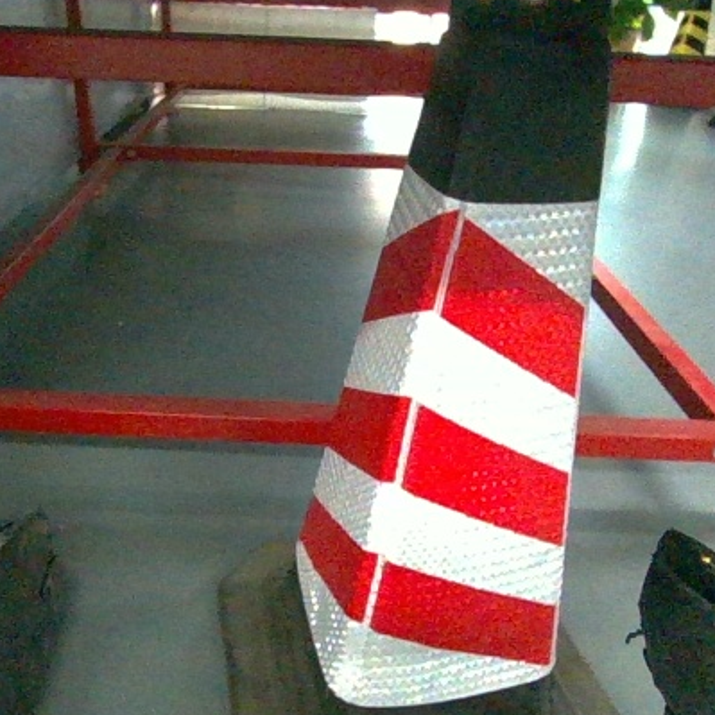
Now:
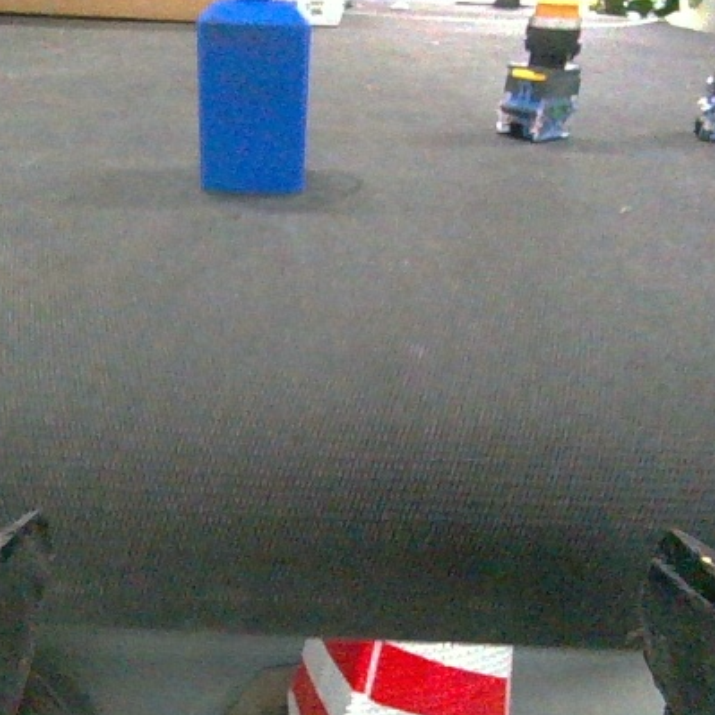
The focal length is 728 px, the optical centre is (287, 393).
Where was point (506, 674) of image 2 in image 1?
[568, 467]
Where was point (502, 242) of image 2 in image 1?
out of view
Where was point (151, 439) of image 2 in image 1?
out of view
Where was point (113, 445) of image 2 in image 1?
out of view
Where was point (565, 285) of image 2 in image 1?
out of view
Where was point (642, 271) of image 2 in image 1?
out of view
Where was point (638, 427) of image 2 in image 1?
out of view
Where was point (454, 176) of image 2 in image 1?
out of view
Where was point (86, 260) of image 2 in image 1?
out of view
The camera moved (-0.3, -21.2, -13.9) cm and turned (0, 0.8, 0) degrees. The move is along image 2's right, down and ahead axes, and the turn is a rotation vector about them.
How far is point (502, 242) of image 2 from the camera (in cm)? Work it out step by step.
Same point in image 1: out of view, so can't triangulate
Depth ≈ 29.9 cm
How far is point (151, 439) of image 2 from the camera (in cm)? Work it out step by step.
Same point in image 1: out of view, so can't triangulate
Depth ≈ 19.0 cm
